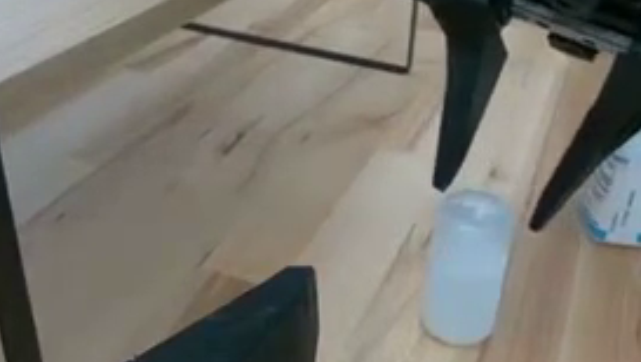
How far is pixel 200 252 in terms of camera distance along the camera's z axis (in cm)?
38.2

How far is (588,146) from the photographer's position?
0.925 feet

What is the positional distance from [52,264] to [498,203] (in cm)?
20.8

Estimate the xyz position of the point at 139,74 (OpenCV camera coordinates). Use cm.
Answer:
(-12.3, -7.5, 55.3)

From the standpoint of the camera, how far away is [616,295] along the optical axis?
361 mm

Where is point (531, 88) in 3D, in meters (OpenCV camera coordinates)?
(0.163, -0.071, 0.568)

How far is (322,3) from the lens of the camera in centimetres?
70.5

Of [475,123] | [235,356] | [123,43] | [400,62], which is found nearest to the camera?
[235,356]

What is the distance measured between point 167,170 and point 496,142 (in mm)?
206

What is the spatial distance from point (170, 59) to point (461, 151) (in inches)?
12.98

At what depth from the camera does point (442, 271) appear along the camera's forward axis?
314mm

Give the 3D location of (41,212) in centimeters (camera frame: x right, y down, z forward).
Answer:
(-13.8, 1.6, 40.8)

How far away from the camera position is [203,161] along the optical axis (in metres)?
0.458

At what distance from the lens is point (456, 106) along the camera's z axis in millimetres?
303

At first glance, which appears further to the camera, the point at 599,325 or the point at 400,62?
the point at 400,62

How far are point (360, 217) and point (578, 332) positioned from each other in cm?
13.1

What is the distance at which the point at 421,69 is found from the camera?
0.589 metres

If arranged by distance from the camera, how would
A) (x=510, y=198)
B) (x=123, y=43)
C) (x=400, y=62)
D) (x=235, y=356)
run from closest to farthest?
(x=235, y=356)
(x=123, y=43)
(x=510, y=198)
(x=400, y=62)

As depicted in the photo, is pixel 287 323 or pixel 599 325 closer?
pixel 287 323

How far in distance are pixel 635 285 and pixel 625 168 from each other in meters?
0.060

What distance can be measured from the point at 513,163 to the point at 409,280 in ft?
0.465

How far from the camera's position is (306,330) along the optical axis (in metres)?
0.100
